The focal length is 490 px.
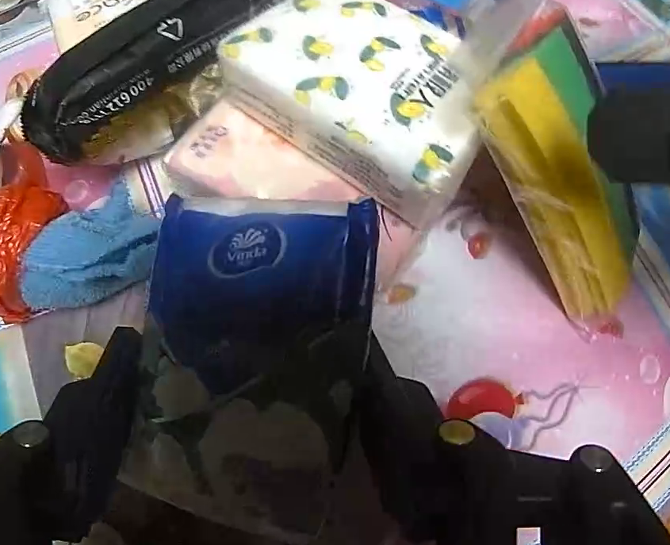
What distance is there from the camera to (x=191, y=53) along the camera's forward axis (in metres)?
0.150

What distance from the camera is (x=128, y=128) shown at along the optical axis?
0.487 ft

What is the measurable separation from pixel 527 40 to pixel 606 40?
0.555 ft

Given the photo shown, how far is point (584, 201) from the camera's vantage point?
119mm

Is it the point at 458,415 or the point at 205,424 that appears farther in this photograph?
the point at 458,415

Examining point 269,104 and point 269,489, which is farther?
point 269,104

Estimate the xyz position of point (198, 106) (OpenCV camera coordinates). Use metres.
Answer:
(-0.047, -0.058, 0.160)

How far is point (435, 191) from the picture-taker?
115mm

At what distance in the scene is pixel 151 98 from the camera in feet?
0.491

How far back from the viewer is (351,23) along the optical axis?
0.128 m

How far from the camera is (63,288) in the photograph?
12.0cm

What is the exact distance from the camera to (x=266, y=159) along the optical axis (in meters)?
0.136

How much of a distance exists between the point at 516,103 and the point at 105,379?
0.107 metres

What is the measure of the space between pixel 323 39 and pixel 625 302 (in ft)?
0.441

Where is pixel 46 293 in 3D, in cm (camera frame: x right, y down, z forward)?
(-8.0, 0.8, 11.9)

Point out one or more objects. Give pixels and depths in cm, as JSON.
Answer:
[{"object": "lemon-print tissue pack", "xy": [357, 97], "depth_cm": 11.6}, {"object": "patterned tablecloth", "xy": [603, 374], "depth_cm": 14.1}, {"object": "blue plastic-wrapped tissue pack", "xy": [258, 303], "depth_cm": 10.0}]

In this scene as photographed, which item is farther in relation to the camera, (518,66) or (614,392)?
(614,392)

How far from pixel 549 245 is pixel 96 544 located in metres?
0.147
